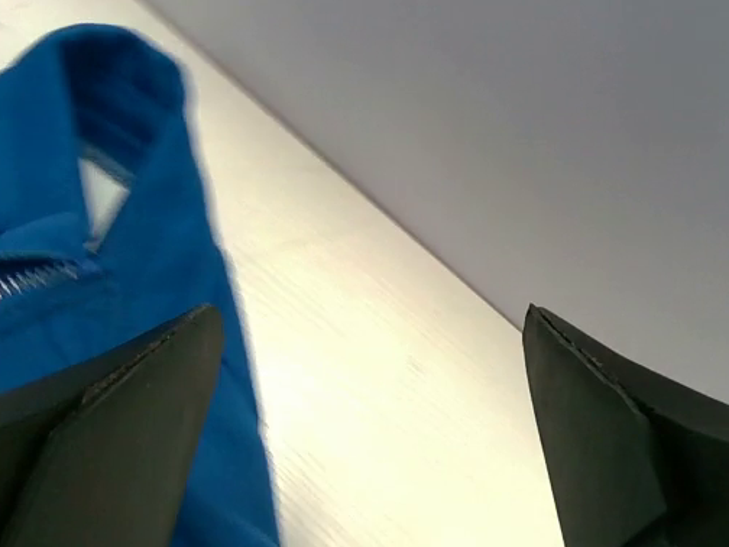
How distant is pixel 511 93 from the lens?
249 mm

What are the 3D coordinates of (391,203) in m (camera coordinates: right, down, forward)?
(0.017, -0.044, 0.353)

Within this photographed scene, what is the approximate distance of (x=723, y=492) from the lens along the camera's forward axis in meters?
0.059

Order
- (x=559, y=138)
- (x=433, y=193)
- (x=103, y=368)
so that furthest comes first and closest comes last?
(x=433, y=193) > (x=559, y=138) > (x=103, y=368)

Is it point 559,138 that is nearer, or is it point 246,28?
point 559,138

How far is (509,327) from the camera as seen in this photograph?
0.356m

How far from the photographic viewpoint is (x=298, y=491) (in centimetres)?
28.1

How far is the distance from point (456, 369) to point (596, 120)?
16.4 cm

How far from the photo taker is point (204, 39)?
0.359 metres

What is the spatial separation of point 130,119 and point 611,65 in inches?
9.69

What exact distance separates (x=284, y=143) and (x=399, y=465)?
0.676 ft

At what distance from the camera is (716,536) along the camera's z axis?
0.061 meters

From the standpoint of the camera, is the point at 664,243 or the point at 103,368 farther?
the point at 664,243

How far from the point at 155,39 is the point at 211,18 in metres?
0.050

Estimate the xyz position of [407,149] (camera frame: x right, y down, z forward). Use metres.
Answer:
(0.024, -0.069, 0.313)

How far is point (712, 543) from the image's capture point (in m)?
0.062

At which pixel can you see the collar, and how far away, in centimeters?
(104,90), 30.8 centimeters

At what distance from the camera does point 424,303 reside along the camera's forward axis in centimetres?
34.5
